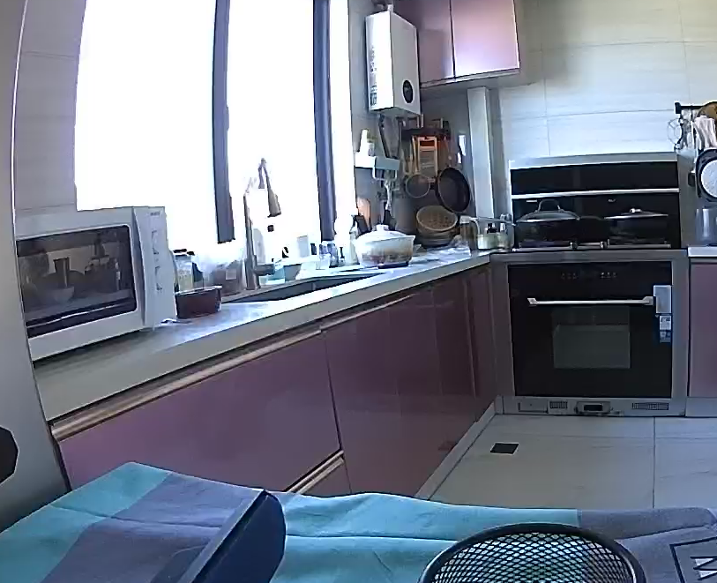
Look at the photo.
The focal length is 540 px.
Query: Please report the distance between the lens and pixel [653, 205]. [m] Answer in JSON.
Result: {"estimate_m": 2.28}
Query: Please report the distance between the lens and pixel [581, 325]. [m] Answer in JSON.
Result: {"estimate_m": 2.22}
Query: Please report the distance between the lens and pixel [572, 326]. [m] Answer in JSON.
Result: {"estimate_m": 2.24}
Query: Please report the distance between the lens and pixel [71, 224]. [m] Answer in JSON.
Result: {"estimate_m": 0.88}
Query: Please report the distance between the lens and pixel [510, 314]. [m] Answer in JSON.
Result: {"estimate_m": 2.36}
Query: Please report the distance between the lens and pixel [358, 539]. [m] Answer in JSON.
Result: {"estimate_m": 0.37}
